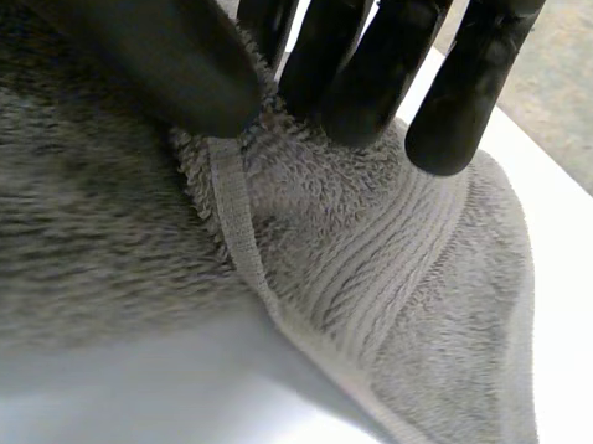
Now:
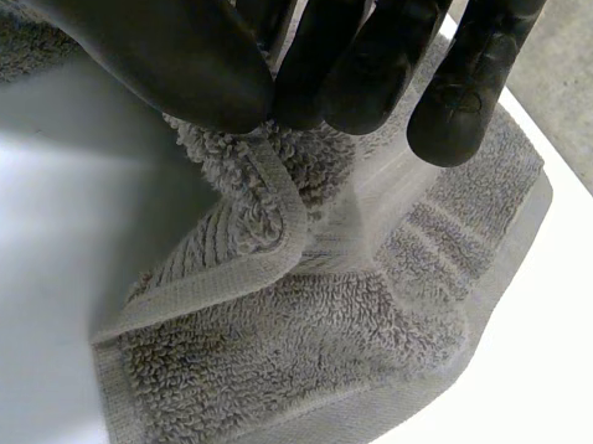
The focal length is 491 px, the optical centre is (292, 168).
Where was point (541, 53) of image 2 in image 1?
out of view
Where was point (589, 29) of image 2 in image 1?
out of view
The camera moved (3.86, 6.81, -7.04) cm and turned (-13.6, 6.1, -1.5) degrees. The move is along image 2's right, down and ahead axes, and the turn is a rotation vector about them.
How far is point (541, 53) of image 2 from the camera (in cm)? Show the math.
Match in image 1: out of view, so can't triangulate
Estimated depth ≈ 61.0 cm
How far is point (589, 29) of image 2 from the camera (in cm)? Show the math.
Match in image 1: out of view, so can't triangulate
Estimated depth ≈ 57.4 cm
